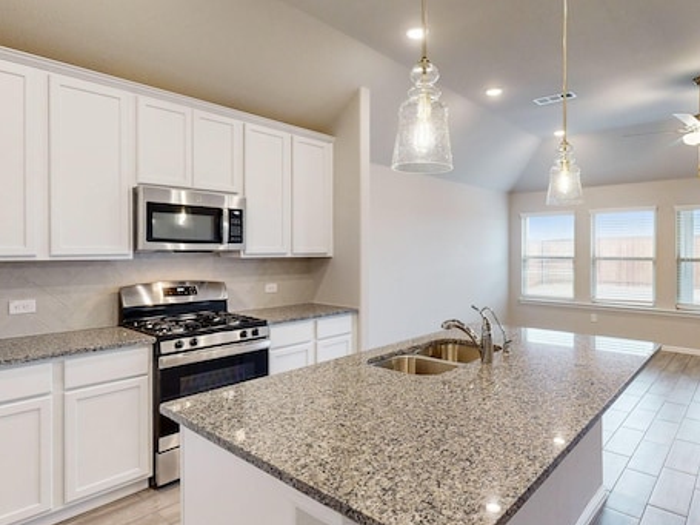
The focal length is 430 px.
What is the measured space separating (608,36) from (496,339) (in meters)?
2.51

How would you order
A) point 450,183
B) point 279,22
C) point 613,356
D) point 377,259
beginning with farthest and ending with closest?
point 450,183
point 377,259
point 279,22
point 613,356

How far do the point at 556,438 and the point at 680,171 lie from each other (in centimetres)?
628

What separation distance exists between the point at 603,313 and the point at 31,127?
23.9ft

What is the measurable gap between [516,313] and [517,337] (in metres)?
5.42

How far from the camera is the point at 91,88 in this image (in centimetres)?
275

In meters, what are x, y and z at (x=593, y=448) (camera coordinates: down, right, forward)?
(1.05, 1.38, 2.39)

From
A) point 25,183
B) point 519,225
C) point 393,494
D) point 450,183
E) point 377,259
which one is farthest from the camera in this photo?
point 519,225

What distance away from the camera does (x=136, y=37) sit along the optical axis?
9.43 ft

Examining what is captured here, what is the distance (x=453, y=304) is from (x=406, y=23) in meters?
4.13

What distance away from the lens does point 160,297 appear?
3.33 meters

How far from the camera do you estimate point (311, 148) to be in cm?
397

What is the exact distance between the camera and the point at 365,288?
393cm

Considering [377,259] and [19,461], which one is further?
[377,259]

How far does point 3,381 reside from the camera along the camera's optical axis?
2.28 metres

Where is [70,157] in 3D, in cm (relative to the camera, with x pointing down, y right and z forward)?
(-62, -164, 269)

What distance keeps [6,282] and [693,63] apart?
5.39 m

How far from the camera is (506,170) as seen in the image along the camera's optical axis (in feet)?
21.6

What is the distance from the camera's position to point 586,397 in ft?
5.14

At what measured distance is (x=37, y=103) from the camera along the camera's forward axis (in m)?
2.57

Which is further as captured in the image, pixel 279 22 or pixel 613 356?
pixel 279 22

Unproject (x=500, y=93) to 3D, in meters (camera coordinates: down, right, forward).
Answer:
(-1.77, 1.58, 4.39)
